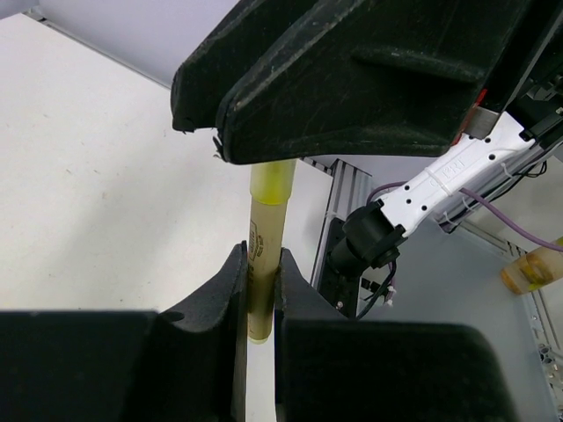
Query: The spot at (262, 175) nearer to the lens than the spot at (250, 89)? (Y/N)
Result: N
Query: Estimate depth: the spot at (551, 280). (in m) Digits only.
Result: 0.733
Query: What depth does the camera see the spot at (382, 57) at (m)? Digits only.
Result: 0.081
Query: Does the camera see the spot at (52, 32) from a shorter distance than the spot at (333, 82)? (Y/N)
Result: N
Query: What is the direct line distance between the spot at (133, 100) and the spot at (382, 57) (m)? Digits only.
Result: 0.660
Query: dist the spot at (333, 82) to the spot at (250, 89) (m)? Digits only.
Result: 0.022
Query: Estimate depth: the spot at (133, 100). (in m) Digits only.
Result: 0.642
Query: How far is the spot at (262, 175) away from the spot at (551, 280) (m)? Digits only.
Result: 0.877
